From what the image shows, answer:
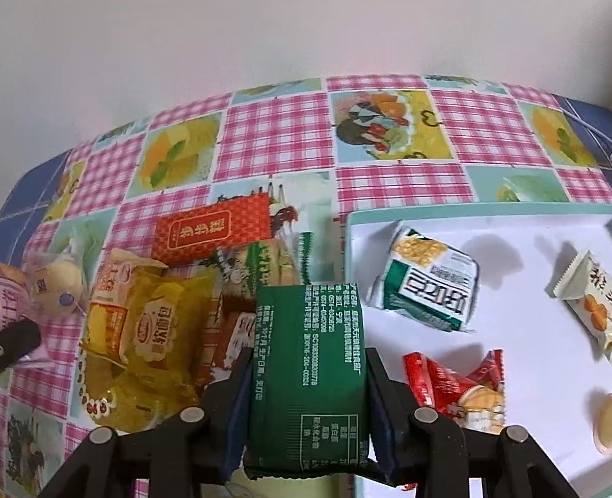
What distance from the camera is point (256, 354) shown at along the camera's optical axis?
0.10m

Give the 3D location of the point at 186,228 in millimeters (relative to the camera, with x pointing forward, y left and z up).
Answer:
(265, 106, 19)

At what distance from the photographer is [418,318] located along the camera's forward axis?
0.19m

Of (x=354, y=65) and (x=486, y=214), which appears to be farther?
(x=354, y=65)

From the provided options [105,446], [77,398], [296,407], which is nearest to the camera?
[105,446]

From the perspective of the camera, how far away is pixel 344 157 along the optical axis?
29.4 cm

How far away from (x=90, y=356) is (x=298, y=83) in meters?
0.39

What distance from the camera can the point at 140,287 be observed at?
216 mm

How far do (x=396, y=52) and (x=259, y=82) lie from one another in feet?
0.61

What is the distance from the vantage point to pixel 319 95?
0.34 m

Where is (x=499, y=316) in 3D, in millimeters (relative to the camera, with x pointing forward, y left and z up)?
(188, -138, -45)

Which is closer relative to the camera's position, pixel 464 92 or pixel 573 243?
pixel 573 243

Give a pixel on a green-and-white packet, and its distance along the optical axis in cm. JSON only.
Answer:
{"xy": [427, 289], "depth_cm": 18.2}

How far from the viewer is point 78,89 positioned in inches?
14.01

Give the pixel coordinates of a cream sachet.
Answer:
(596, 306)

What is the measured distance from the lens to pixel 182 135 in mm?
357

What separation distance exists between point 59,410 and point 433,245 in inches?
13.75

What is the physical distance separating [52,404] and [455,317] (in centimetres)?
35.2

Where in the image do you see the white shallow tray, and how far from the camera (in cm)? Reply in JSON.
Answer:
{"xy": [554, 230], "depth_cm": 21.6}

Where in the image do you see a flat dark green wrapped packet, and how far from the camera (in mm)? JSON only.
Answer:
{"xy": [310, 373], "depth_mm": 99}

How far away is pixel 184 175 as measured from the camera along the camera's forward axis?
32.1cm
